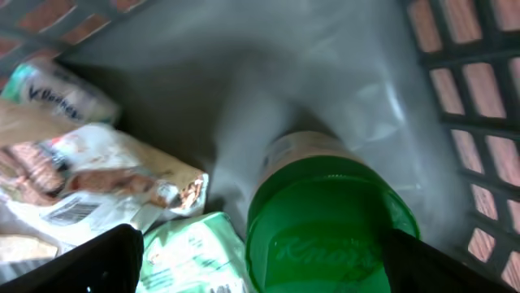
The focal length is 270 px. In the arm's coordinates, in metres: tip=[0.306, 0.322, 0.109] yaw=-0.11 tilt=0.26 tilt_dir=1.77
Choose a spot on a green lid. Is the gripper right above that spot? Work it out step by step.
Green lid: pixel (326, 220)
Where the gripper would land: (258, 240)
Error right in the image ≈ 0.023 m
Error up in the image ≈ 0.012 m
Image right, in the arm's axes = (cos(yaw), sin(yaw)) = (cos(-0.11), sin(-0.11)) = (0.994, -0.110)
Image up, in the arm's axes = (-sin(yaw), cos(yaw)) = (0.110, 0.994)
Move = error right × image right + error up × image up = 0.023 × (0.994, -0.110) + 0.012 × (0.110, 0.994) = (0.024, 0.009) m
Target = tip + move = (0.306, 0.322) + (0.024, 0.009) = (0.330, 0.331) m
Length of the move = √(0.024² + 0.009²) = 0.026 m
Lined up (within 0.02 m)? 0.026 ≥ 0.02, so no
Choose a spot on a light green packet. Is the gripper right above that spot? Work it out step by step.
Light green packet: pixel (195, 252)
Where the gripper would land: (258, 240)
Error right in the image ≈ -0.048 m
Error up in the image ≈ -0.052 m
Image right, in the arm's axes = (cos(yaw), sin(yaw)) = (cos(-0.11), sin(-0.11)) = (0.994, -0.110)
Image up, in the arm's axes = (-sin(yaw), cos(yaw)) = (0.110, 0.994)
Move = error right × image right + error up × image up = -0.048 × (0.994, -0.110) + (-0.052) × (0.110, 0.994) = (-0.053, -0.046) m
Target = tip + move = (0.306, 0.322) + (-0.053, -0.046) = (0.253, 0.276) m
Length of the move = √((-0.053)² + (-0.046)²) = 0.070 m
Lined up (within 0.02 m)? 0.070 ≥ 0.02, so no
